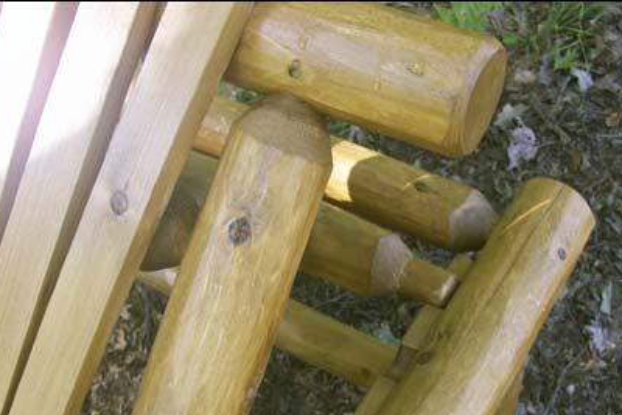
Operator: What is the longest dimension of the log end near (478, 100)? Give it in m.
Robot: ~0.10 metres
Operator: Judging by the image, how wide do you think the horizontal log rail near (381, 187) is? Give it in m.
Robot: ~0.07 metres
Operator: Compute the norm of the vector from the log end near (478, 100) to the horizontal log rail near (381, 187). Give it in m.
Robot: ~0.39 metres
